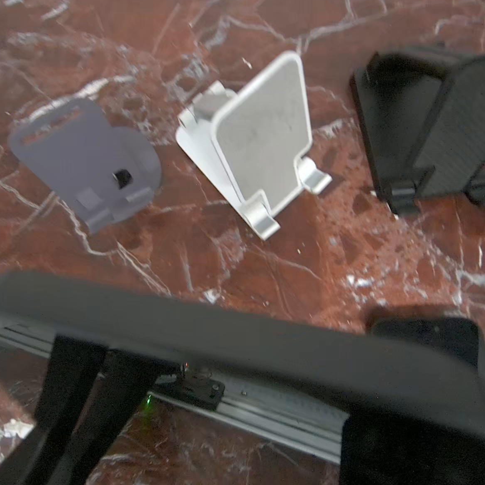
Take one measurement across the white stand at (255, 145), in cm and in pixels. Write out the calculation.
Physical span ≈ 9.2 cm
Edges: (212, 183), (306, 102)
Apparent span = sqrt((306 - 212)^2 + (183 - 102)^2) = 124 px
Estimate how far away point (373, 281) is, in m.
0.21
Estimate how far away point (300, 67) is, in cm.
15.4
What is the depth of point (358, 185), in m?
0.23
